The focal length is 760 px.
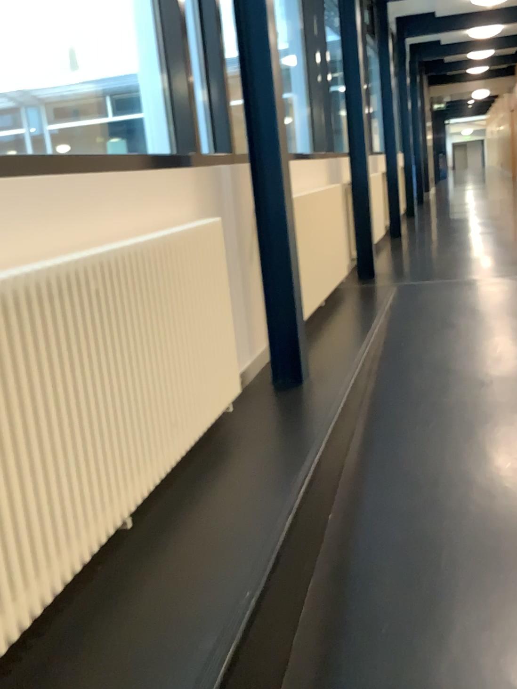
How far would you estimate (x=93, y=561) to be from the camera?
211cm

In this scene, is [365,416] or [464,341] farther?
[464,341]

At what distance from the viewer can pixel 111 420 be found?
2.08 metres

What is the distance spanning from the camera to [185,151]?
3.40m

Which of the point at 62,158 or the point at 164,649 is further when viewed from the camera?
the point at 62,158

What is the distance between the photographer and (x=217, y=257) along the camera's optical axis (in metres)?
2.98

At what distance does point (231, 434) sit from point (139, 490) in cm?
82

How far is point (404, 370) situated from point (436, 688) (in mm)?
2317

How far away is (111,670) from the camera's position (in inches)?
63.7

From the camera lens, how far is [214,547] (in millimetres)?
2109

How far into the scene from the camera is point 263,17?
3.29 m

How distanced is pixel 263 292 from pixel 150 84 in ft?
3.50

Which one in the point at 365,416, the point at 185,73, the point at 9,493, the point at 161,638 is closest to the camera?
the point at 9,493

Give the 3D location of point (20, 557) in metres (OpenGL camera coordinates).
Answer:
(-0.51, -0.45, -1.63)

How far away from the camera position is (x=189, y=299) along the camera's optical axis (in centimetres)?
269

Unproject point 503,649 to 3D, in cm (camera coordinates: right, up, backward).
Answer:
(66, -83, -208)

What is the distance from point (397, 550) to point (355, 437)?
79 centimetres

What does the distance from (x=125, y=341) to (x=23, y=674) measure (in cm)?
90

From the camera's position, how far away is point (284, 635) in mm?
1951

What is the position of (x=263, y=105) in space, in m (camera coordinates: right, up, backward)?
(0.02, 1.08, -3.38)

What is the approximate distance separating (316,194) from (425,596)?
314 cm

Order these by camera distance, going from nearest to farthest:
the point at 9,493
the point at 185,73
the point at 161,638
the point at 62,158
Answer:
the point at 9,493, the point at 161,638, the point at 62,158, the point at 185,73

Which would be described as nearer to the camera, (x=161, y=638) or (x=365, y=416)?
(x=161, y=638)
